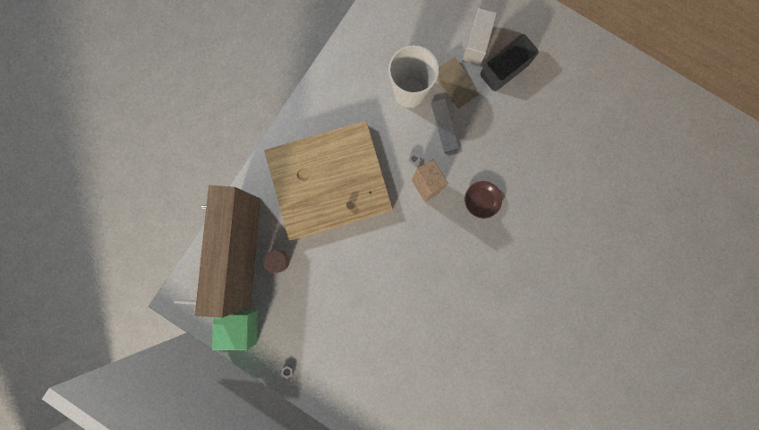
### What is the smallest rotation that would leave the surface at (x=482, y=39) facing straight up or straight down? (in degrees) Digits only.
0

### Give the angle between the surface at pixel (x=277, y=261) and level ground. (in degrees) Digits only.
0

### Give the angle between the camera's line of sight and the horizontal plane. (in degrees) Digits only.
85

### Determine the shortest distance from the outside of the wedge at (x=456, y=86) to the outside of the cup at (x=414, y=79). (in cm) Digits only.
2.4

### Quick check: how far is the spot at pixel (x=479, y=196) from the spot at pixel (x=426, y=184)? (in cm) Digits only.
16.1

